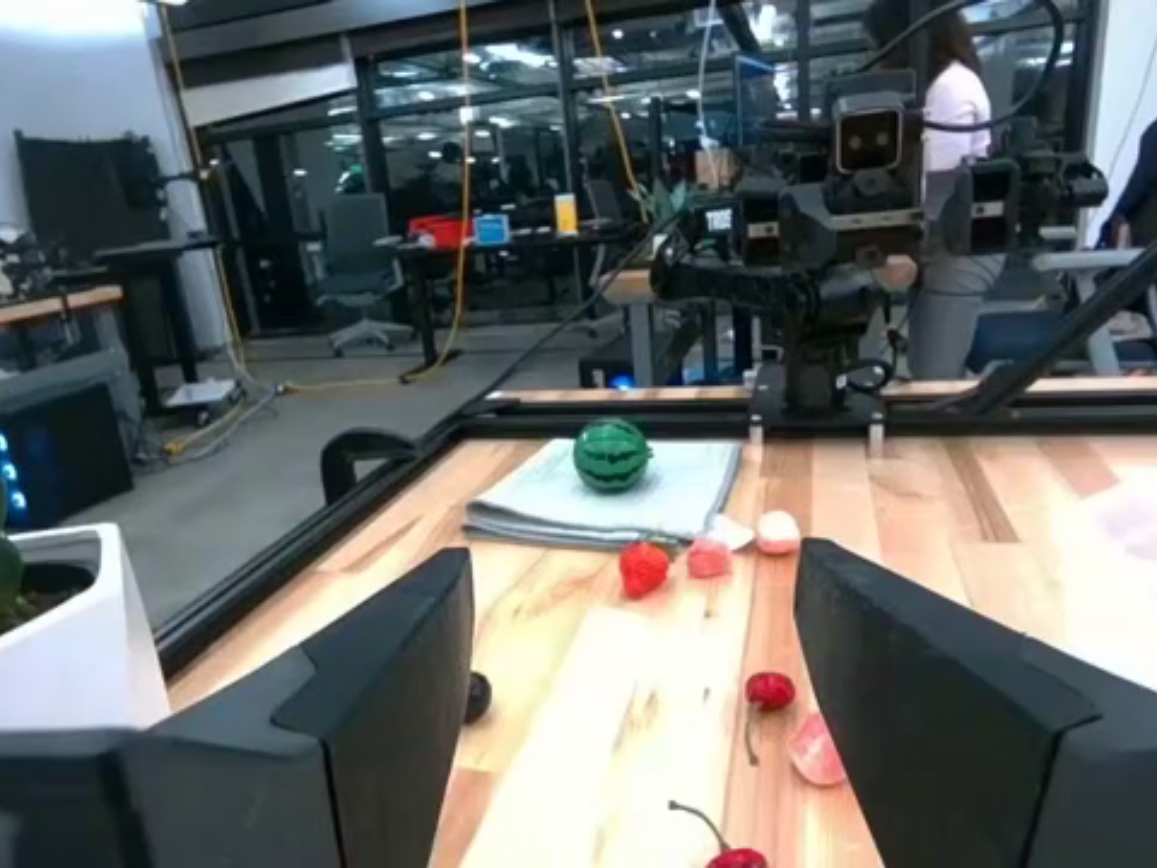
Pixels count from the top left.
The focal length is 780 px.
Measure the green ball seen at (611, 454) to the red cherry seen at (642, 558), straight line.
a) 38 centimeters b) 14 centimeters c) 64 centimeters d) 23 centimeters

b

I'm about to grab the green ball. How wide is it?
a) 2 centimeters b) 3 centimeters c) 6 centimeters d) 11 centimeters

c

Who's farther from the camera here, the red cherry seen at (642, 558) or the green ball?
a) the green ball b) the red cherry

a

